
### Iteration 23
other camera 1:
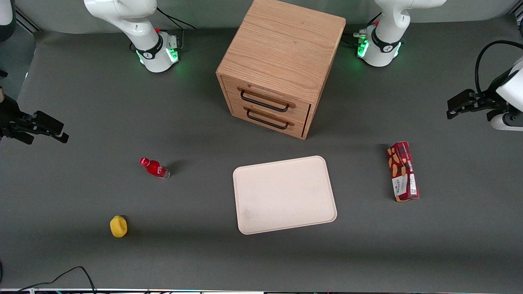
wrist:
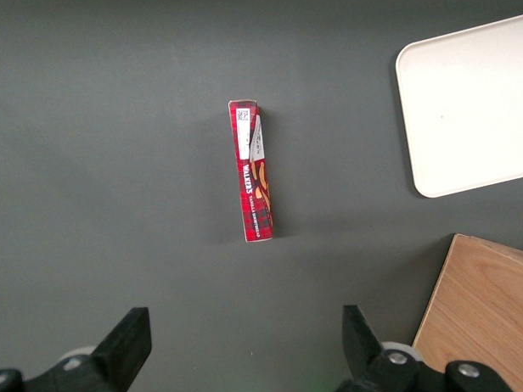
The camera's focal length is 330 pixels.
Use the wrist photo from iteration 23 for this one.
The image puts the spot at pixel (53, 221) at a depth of 616 millimetres.

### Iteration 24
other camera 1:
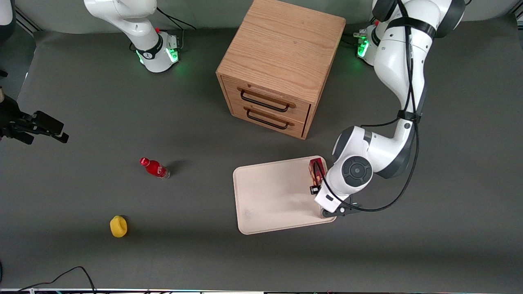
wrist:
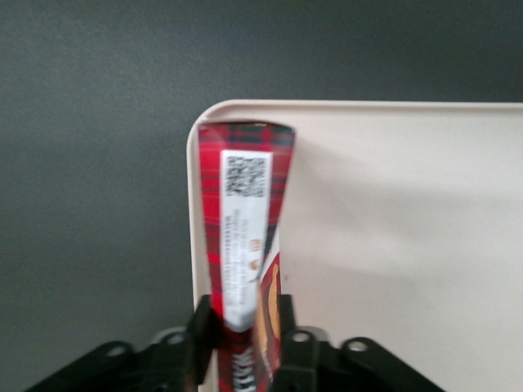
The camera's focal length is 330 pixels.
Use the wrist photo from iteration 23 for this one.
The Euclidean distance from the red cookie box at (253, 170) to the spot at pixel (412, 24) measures 361 millimetres.
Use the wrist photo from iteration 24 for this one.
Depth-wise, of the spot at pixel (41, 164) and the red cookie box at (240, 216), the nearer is the red cookie box at (240, 216).
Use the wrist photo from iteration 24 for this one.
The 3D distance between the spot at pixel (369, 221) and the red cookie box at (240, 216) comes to 141 millimetres.
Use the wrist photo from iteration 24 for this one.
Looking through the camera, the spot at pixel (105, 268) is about 250 millimetres away.
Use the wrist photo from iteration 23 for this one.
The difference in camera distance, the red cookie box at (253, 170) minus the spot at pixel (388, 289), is -109 millimetres.
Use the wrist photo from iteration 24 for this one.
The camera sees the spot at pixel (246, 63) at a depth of 225 millimetres.
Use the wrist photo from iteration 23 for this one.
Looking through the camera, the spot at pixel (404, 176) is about 587 millimetres away.
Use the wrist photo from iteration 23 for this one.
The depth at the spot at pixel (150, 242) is 618 millimetres.
